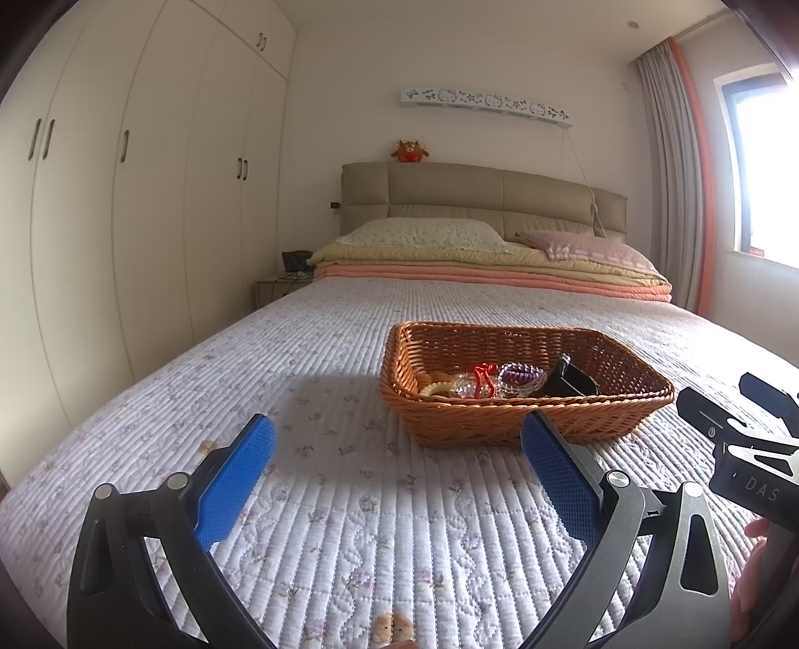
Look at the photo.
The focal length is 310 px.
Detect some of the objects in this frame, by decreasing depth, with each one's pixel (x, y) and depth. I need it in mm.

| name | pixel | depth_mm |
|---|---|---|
| nightstand | [268, 290] | 1665 |
| red plush toy | [409, 151] | 1652 |
| white decorative wall box | [420, 96] | 1533 |
| pillow | [456, 233] | 1219 |
| pillow | [557, 245] | 1156 |
| folded quilt | [520, 255] | 1153 |
| folded quilt | [502, 276] | 1149 |
| red ribbon | [482, 372] | 294 |
| brown wicker basket | [631, 390] | 263 |

